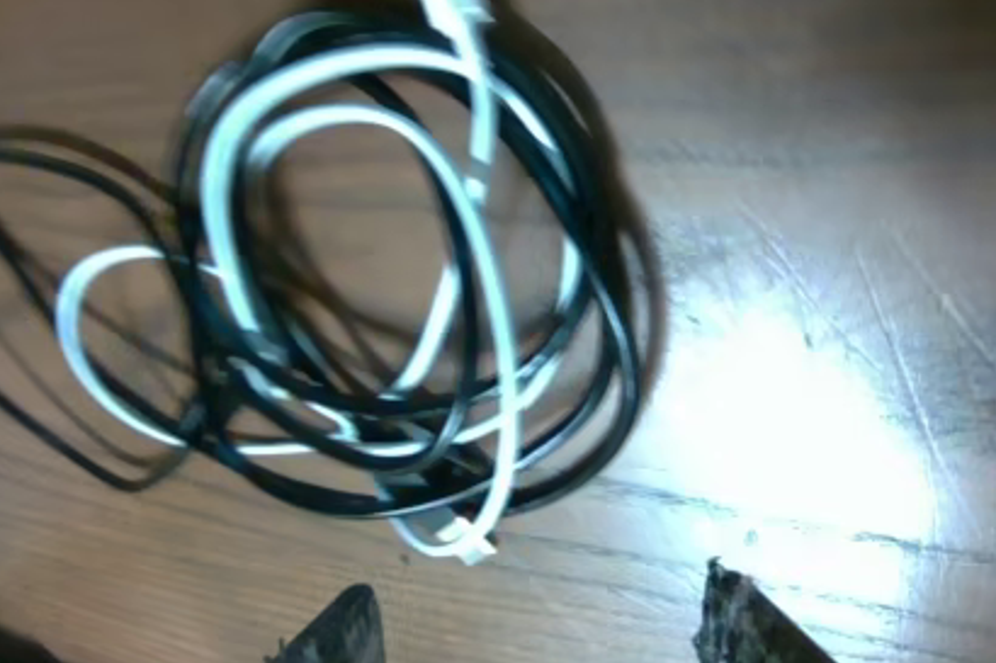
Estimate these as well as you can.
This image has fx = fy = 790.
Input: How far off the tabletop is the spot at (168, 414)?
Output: Approximately 0.000 metres.
